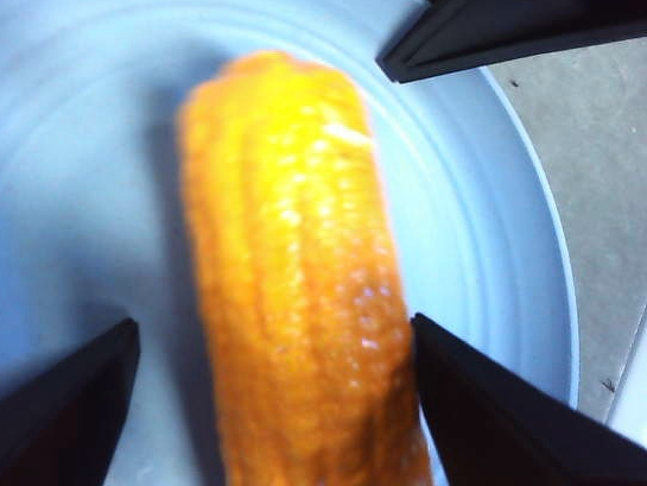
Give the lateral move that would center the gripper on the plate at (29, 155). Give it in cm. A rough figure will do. 6 centimeters to the left
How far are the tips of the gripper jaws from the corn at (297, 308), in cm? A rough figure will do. 2 centimeters
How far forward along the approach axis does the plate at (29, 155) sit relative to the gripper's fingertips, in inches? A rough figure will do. 1 inch
